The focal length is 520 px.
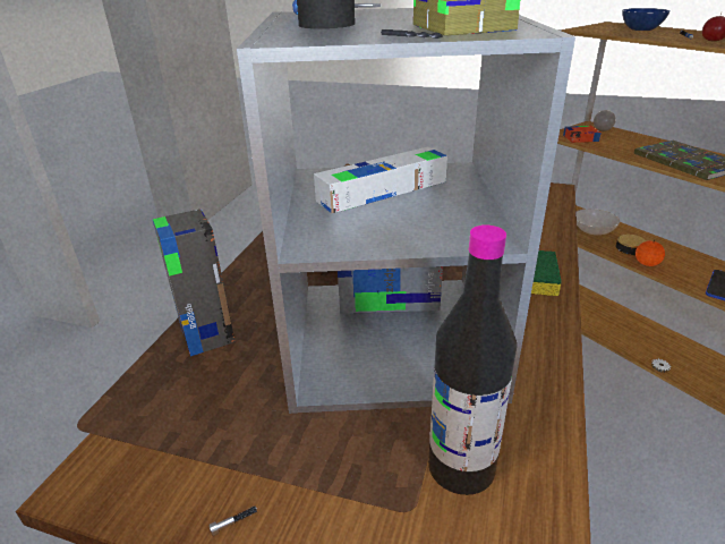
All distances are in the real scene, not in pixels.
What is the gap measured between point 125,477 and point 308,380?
244 mm

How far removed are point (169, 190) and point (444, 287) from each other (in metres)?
1.965

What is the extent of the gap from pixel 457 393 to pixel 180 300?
0.416 m

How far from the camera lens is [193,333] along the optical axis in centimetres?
75.7

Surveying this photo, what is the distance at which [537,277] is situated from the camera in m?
0.875

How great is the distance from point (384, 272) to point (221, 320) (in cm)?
25.1

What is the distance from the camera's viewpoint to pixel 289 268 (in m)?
0.559

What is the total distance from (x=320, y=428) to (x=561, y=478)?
0.285 metres

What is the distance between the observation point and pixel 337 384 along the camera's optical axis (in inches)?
27.58

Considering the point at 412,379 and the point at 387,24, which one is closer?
the point at 387,24

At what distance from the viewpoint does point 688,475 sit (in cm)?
134.0

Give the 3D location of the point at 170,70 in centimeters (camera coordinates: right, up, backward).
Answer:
(-81.6, 85.5, -223.0)

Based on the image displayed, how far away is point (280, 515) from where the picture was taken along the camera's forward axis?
556mm

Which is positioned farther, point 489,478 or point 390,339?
point 390,339

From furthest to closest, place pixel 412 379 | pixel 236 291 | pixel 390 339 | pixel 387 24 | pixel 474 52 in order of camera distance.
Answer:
1. pixel 236 291
2. pixel 390 339
3. pixel 412 379
4. pixel 387 24
5. pixel 474 52

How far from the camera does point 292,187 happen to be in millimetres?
726

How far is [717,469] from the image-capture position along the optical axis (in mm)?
1352

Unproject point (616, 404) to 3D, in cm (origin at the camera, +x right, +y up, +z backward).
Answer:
(75.2, -39.0, -155.0)

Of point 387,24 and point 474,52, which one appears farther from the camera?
point 387,24

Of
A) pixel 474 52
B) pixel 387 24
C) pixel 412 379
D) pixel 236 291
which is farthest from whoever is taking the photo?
pixel 236 291

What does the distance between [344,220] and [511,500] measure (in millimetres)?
365

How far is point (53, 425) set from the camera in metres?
1.537

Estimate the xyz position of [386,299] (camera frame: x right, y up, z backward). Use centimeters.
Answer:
(3.8, -4.3, -82.1)
